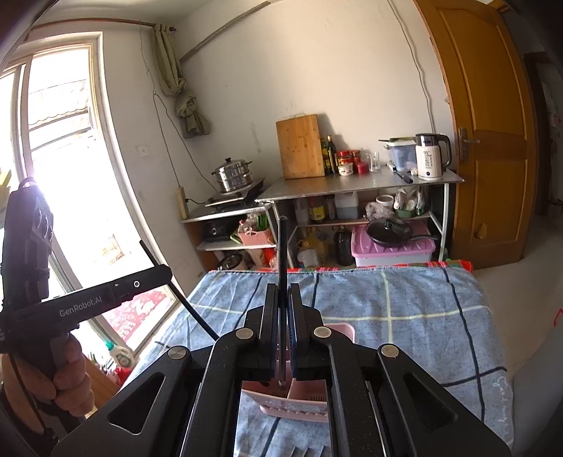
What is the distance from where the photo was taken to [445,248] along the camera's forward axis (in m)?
1.067

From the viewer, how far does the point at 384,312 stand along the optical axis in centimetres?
38.4

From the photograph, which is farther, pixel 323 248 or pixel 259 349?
pixel 323 248

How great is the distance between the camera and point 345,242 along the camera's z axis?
1.565 meters

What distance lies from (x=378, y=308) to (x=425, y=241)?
974 mm

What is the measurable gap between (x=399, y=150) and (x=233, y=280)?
1.148 m

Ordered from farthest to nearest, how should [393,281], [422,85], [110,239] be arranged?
[110,239], [422,85], [393,281]

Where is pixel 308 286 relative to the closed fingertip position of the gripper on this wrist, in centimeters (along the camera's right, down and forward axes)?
(6.9, 8.8, 39.4)

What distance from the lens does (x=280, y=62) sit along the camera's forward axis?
1176mm

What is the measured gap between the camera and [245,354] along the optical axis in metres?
0.071

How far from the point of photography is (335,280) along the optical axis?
0.512 m

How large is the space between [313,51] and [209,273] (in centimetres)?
152.5

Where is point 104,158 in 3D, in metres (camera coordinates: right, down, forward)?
(-1.200, -0.533, 1.039)

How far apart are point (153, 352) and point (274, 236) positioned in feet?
3.308

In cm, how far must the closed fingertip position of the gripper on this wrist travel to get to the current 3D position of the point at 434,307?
39.7

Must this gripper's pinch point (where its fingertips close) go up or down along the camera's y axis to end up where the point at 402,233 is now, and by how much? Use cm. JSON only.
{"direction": "up", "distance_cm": 5.1}

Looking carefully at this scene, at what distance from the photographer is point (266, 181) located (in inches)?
64.92

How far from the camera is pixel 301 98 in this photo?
1288 millimetres

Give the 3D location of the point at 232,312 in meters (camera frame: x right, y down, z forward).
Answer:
(-0.117, 0.189, 0.504)

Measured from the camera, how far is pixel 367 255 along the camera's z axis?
1201 mm

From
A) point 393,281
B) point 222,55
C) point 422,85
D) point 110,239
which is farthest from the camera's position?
point 110,239

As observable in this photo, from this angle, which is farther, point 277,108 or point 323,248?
point 323,248

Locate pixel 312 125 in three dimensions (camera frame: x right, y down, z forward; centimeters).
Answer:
(22.1, -74.5, 131.6)

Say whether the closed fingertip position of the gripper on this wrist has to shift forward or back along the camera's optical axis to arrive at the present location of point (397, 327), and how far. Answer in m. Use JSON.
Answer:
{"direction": "forward", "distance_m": 0.213}

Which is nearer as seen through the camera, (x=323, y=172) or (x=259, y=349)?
(x=259, y=349)

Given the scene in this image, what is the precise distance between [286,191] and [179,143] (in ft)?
3.110

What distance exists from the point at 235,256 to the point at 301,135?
1049 millimetres
